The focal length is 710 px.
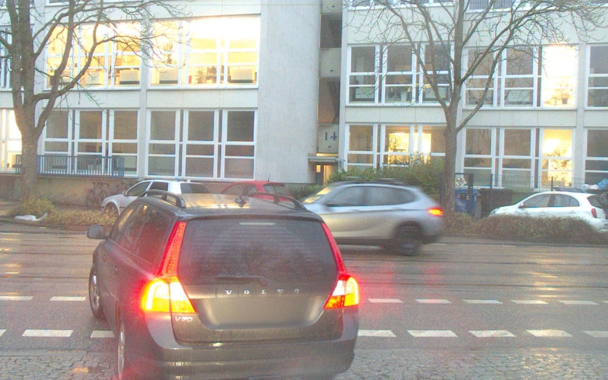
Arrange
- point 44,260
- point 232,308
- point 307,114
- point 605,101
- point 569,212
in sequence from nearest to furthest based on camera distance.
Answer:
point 232,308 < point 44,260 < point 569,212 < point 307,114 < point 605,101

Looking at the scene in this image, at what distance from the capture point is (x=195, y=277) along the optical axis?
15.7ft

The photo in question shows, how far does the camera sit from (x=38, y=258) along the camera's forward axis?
41.7 ft

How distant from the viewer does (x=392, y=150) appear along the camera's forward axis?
4015 cm

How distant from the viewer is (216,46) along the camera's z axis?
29728 mm

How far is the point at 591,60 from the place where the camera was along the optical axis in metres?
33.8

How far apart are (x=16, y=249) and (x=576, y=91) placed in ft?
90.9

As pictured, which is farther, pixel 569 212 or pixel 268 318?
pixel 569 212

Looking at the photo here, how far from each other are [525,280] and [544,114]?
2379cm

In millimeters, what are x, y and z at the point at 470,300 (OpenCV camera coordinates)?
(2305, 1464, 10028)

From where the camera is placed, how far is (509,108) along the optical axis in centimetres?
3468

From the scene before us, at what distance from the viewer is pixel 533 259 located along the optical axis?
15.4 metres

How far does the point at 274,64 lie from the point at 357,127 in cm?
886

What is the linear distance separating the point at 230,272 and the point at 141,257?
2.04 feet

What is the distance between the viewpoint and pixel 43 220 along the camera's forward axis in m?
20.0

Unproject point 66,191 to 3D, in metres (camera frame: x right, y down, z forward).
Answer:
(-10.15, 0.05, 30.02)

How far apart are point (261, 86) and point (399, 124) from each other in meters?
8.48

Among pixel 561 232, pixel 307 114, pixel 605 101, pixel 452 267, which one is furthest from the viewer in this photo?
pixel 605 101

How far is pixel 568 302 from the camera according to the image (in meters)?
10.1

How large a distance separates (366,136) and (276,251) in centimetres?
3364

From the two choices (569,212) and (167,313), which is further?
(569,212)

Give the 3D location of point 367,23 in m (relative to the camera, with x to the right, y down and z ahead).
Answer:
(3.13, -7.81, 34.95)

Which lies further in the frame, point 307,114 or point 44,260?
point 307,114
